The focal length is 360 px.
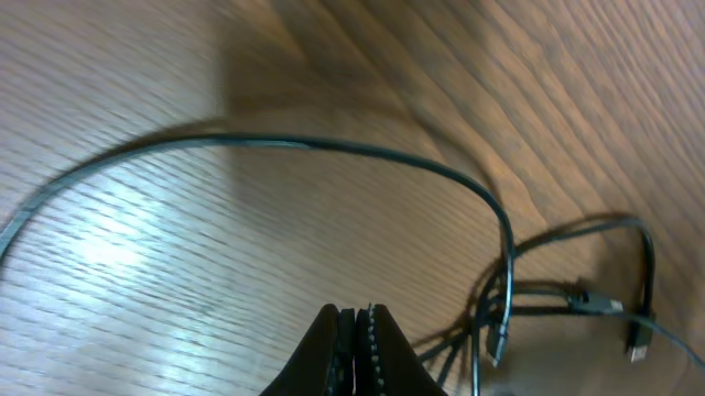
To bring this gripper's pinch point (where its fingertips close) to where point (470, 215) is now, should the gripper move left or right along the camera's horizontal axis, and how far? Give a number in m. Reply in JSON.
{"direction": "right", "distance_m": 0.060}

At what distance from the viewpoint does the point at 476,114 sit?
16.7cm

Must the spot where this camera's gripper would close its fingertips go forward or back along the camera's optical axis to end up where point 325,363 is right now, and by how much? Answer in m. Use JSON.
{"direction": "back", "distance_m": 0.031}

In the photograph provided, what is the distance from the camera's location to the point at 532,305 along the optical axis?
217mm

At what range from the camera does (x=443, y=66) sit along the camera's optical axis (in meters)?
0.155

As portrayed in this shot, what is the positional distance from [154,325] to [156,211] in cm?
5.0

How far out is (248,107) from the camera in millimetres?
136

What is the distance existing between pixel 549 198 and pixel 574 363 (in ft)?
0.444

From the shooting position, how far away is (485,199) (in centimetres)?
18.1

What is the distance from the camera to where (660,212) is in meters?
0.231

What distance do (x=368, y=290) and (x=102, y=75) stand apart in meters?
0.139

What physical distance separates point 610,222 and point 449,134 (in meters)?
0.131

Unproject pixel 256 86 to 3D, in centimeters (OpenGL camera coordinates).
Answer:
(-3.7, 4.2, -13.4)

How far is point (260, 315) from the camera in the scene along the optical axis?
16.2cm

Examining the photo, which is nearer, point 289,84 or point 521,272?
point 289,84

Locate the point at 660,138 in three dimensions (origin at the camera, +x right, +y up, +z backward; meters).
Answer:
(0.182, 0.036, -0.211)

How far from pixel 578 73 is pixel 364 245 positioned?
139 mm

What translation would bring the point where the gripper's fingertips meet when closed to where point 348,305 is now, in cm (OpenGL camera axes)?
(-0.2, -1.9, -8.0)

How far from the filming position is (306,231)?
0.517 feet

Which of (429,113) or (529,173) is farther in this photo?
(529,173)

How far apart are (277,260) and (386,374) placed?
105 mm

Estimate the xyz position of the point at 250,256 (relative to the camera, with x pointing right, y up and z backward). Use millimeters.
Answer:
(-45, -25, -153)

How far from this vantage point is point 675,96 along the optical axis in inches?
8.07

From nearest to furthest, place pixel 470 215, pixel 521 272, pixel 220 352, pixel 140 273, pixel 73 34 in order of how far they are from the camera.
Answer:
pixel 73 34, pixel 140 273, pixel 220 352, pixel 470 215, pixel 521 272

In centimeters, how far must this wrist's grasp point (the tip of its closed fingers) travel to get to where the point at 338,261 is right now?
7.2

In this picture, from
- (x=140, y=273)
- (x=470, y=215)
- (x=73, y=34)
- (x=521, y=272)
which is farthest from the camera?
(x=521, y=272)
